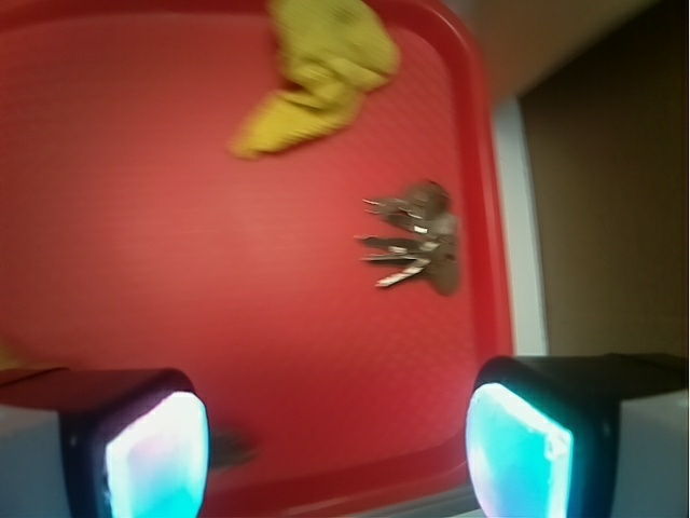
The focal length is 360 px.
<question>Which of pixel (139, 214) and pixel (411, 286) is at the greater distance from the camera?</question>
<answer>pixel (411, 286)</answer>
<question>Which is closer to where the photo was taken from, pixel (391, 364) or pixel (512, 206)?</question>
<answer>pixel (391, 364)</answer>
<question>Report the depth value at pixel (315, 384). Measure in millimeters. Roughly is fine.</question>
<answer>198 millimetres</answer>
<question>How much distance separates the camera from pixel (101, 57) in millimeters? Roughly is fine.</question>
<answer>189 millimetres</answer>
<question>What distance is pixel (416, 236) from the camera at in millimeters? Roughly is fine.</question>
<answer>217 millimetres</answer>
<question>Not the pixel distance, the real one: how far is pixel (139, 214) from pixel (101, 57) in millimeters? Roughly is fine.</question>
<answer>95 millimetres</answer>
